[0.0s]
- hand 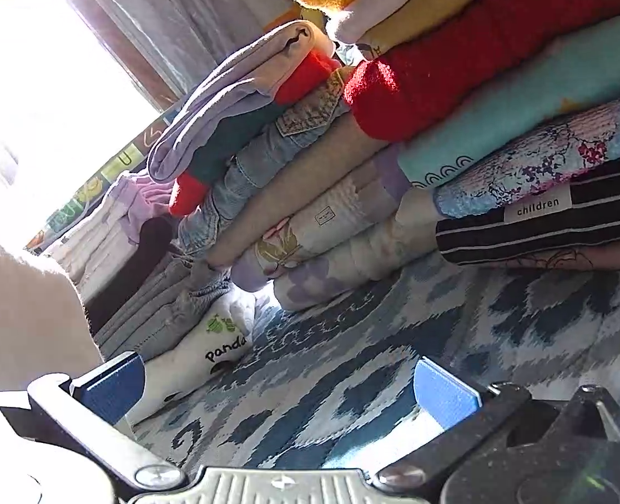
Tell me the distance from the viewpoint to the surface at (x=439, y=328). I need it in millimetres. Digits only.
258
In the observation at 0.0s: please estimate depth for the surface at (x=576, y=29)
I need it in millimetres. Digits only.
158
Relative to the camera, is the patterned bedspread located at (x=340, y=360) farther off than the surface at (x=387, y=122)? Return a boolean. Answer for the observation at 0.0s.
True
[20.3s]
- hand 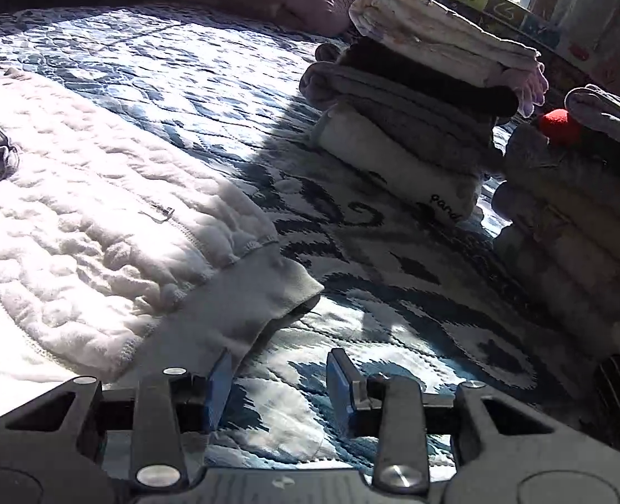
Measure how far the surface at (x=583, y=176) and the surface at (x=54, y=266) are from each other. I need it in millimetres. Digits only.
448
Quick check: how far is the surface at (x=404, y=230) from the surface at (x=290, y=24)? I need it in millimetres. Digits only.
1087
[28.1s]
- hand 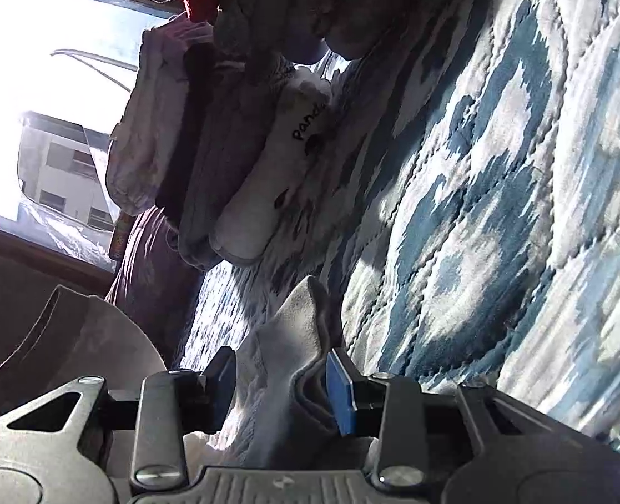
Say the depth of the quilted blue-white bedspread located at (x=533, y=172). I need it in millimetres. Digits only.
110
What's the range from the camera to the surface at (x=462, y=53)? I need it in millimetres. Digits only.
169
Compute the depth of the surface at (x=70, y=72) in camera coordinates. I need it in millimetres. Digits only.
1507
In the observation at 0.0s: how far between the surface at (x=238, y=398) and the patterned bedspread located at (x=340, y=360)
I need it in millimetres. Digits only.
104
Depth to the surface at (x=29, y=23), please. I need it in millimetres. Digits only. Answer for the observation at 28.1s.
1417
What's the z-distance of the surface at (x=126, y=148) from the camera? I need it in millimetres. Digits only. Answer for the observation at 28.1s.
459
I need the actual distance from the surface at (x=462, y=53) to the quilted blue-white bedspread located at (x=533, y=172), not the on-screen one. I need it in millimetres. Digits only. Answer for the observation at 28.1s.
90
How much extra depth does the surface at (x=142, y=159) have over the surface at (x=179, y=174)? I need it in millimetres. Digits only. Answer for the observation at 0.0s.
1281
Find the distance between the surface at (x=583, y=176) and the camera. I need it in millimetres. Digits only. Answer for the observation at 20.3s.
333
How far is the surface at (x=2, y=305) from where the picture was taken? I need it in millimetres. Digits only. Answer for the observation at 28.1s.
1944
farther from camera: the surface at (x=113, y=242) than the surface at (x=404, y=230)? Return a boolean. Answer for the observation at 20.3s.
False
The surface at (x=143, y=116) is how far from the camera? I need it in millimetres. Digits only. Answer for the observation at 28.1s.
438
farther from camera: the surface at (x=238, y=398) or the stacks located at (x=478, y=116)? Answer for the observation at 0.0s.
surface at (x=238, y=398)
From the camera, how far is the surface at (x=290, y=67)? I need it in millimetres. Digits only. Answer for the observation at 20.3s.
772
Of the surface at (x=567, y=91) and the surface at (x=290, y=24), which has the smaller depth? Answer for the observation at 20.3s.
surface at (x=290, y=24)
